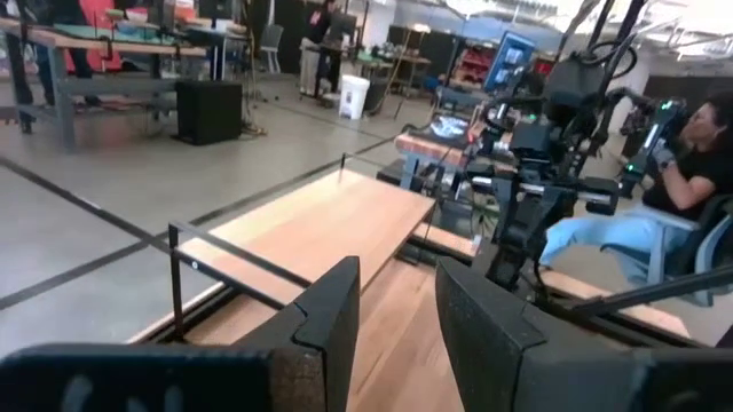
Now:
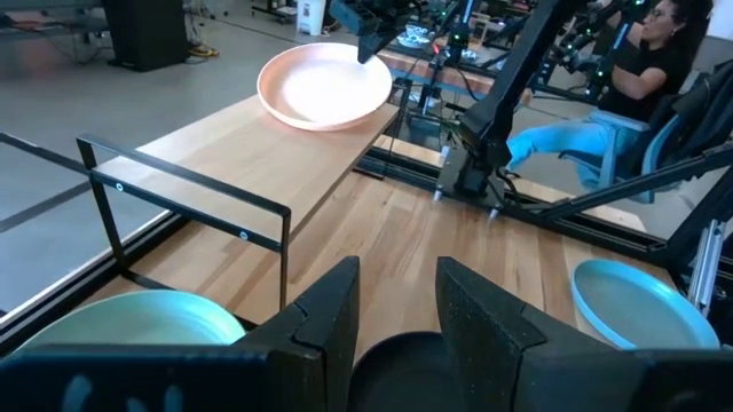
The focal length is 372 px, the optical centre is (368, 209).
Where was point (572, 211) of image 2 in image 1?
[606, 309]
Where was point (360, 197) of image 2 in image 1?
[395, 281]
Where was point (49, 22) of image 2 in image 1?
[130, 103]
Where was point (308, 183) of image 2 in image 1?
hidden
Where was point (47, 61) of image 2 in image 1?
[122, 134]
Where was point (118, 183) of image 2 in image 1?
[194, 262]
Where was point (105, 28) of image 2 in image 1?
[174, 108]
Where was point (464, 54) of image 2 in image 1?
[496, 145]
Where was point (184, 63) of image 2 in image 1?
[236, 140]
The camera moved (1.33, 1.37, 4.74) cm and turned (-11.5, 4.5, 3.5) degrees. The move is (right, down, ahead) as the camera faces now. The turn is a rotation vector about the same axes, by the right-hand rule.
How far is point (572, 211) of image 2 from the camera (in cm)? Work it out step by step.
In image 1: (606, 309)
Lens distortion: small
Without the rotation = (606, 309) rotated by (11.5, -4.5, -3.5) degrees = (564, 217)
Disparity in x = 564 − 572 = -8 px, too small to triangulate
Depth by eye ≈ 65.5 cm
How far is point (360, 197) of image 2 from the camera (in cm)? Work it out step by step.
In image 1: (395, 281)
Lens distortion: small
Without the rotation = (395, 281) rotated by (11.5, -4.5, -3.5) degrees = (367, 205)
Disparity in y = 205 − 197 = 8 px, too small to triangulate
Depth by eye ≈ 65.5 cm
